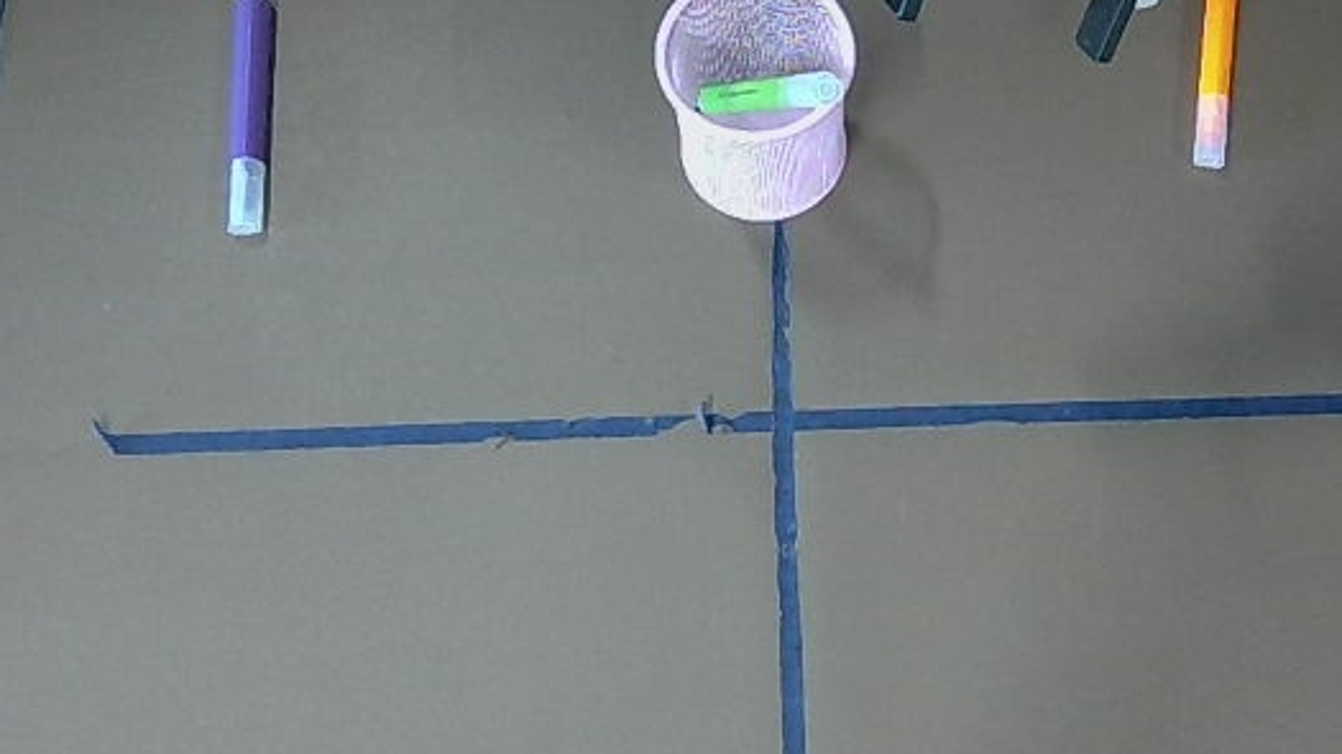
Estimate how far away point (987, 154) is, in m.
0.892
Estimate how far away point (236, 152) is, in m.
0.873
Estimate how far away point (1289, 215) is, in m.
0.888
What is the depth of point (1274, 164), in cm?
90.3
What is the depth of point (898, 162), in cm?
89.1
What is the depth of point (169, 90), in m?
0.887
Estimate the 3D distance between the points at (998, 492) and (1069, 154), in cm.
18.1
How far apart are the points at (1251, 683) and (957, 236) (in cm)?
25.3
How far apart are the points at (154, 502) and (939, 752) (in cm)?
37.5
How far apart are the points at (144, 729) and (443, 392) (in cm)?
19.1
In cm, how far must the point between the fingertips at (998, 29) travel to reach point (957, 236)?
18.6
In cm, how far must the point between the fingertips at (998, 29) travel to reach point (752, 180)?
18.6
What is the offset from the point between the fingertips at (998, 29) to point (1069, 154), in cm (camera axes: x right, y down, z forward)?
4.6, 4.5, 18.0
